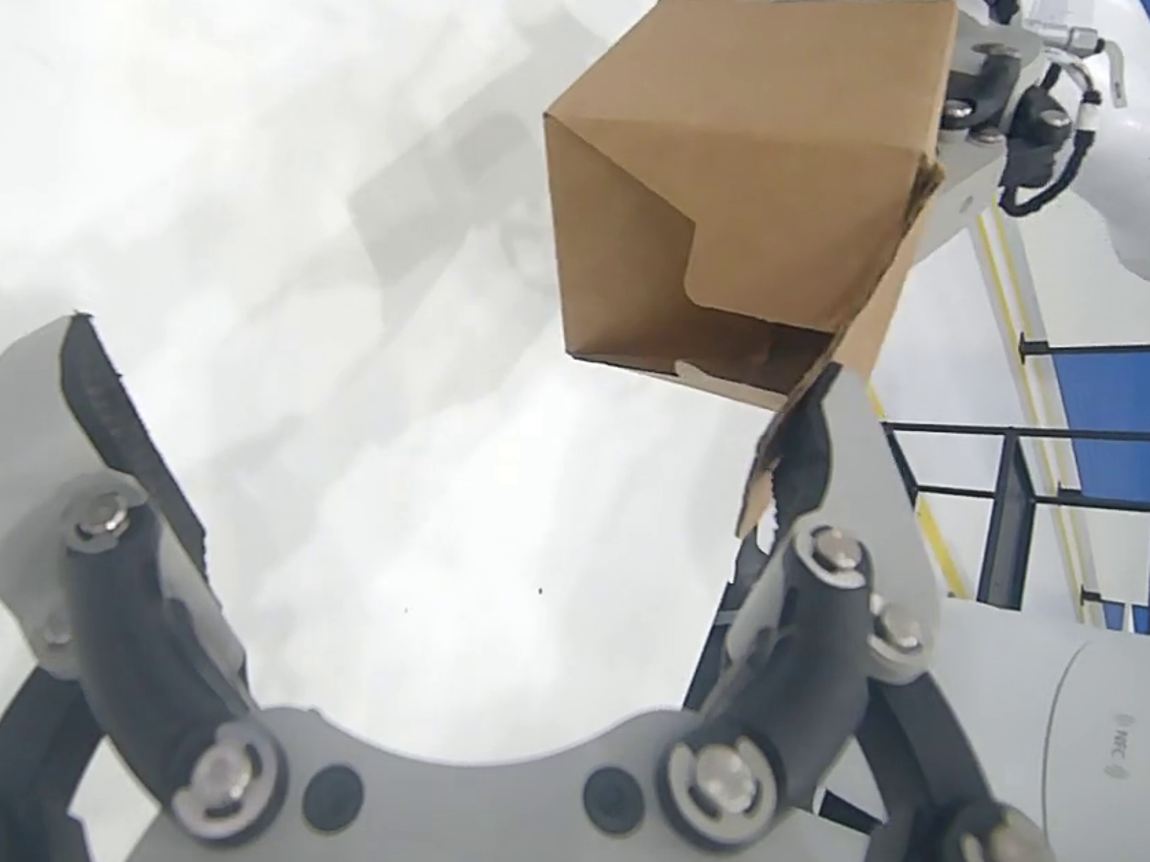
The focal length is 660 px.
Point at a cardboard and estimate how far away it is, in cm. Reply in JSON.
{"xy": [743, 166], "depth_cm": 13.9}
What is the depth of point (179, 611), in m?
0.07
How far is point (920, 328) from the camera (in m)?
2.46
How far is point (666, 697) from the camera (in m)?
0.39
